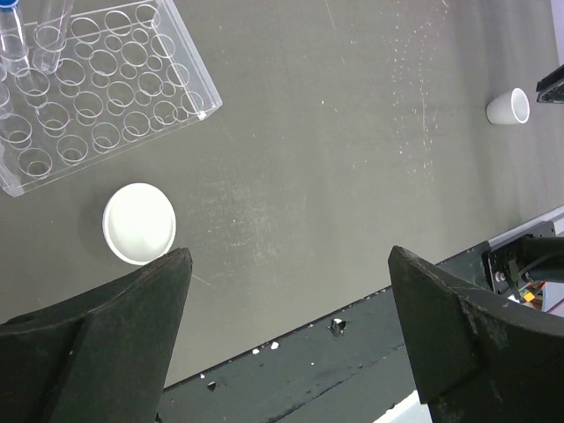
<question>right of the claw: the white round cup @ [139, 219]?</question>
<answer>Nope.</answer>
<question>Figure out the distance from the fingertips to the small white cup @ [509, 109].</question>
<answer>My estimate: 434 millimetres.</answer>
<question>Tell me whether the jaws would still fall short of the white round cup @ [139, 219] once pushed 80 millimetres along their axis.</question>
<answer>Nope.</answer>
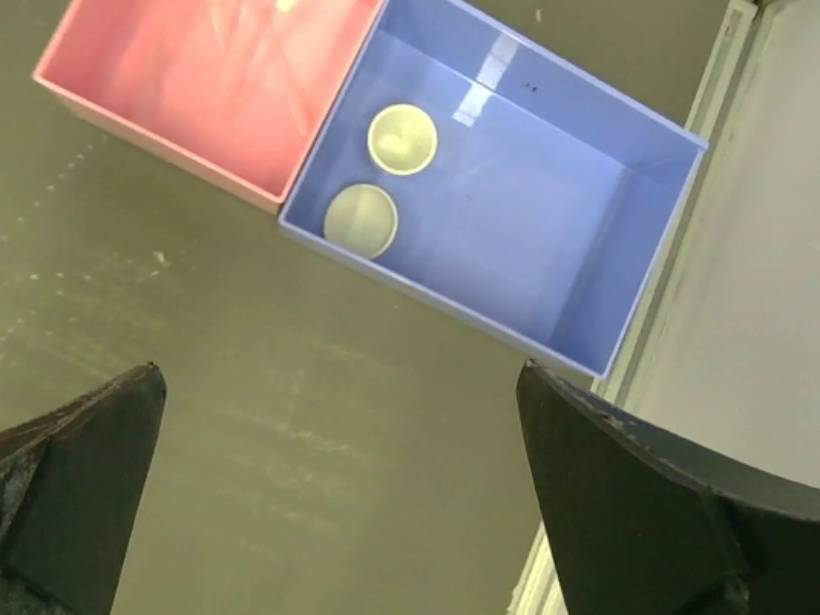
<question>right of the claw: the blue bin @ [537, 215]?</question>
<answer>Yep.</answer>
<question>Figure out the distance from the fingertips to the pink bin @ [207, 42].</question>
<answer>My estimate: 330 millimetres.</answer>
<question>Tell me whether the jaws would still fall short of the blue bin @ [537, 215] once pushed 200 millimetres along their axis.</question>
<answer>Yep.</answer>
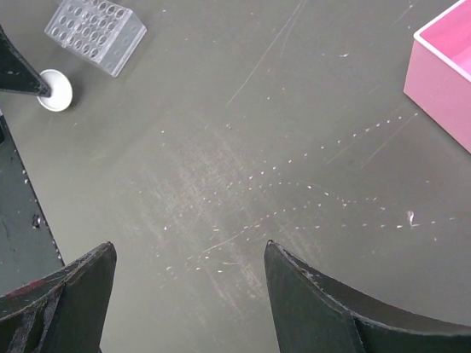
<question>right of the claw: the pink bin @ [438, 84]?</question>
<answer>Yep.</answer>
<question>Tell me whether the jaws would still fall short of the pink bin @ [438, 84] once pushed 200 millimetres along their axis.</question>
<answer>Nope.</answer>
